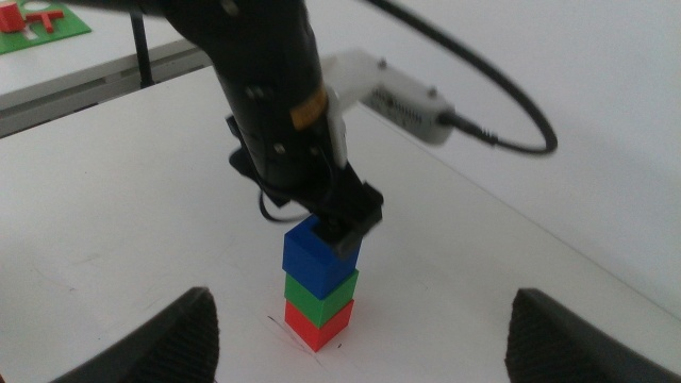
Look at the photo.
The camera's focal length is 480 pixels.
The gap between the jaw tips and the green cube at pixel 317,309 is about thirty-three centimetres.
